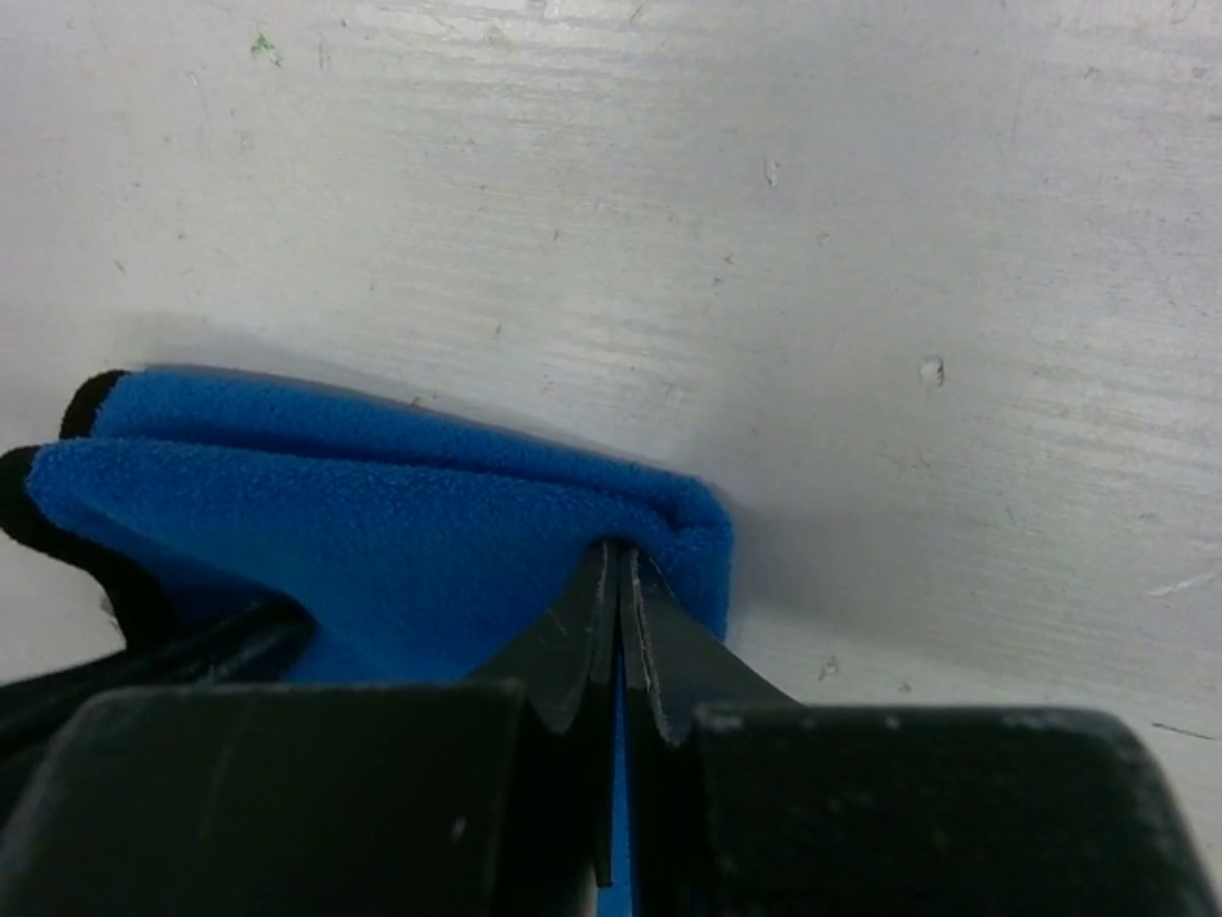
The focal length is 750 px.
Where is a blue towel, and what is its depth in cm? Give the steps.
Location: (426, 533)
Opposite edges: (25, 475), (724, 621)
Size in the image = √((724 − 25)² + (621 − 475)²) = 714 px
Actual size ≈ 14.0 cm
Depth = focal length × actual size / size in the image = 750 × 14.0 / 714 = 14.7 cm
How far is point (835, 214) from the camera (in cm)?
11.7
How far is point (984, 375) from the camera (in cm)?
12.0
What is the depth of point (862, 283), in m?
0.120
